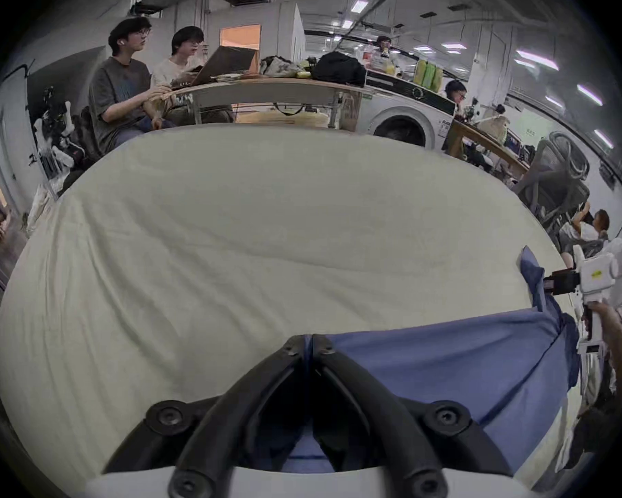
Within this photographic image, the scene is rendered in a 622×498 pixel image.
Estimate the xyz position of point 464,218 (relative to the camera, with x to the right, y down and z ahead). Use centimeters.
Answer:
(32.4, -6.5, 32.8)

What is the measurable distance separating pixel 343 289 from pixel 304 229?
0.090 meters

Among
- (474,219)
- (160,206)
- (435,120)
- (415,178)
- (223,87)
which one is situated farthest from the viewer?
(435,120)

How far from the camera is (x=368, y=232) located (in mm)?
253

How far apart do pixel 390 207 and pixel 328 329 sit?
0.752 ft

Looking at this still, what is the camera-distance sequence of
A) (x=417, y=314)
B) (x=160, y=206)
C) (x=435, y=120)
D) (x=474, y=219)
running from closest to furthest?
(x=417, y=314) → (x=160, y=206) → (x=474, y=219) → (x=435, y=120)

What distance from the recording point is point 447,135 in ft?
2.917

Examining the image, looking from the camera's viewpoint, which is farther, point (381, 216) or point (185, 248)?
point (381, 216)

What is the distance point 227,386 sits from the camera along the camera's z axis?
118mm

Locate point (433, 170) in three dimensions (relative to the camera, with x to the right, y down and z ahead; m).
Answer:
(0.377, -0.241, 0.493)

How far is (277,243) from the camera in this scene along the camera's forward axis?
220 millimetres

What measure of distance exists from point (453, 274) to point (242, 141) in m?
0.541

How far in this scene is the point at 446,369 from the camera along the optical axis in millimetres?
127

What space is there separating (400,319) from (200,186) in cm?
34.2

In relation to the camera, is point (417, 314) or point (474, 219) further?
point (474, 219)

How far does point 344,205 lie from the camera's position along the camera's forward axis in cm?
28.5

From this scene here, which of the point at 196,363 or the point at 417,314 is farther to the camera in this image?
the point at 417,314

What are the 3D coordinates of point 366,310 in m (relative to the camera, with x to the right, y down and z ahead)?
(0.054, 0.059, 0.180)

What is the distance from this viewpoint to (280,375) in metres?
0.071

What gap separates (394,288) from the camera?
0.654 ft

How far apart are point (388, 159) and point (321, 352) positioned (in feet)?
1.721

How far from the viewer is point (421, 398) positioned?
0.113 m

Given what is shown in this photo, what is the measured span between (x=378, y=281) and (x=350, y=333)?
79mm
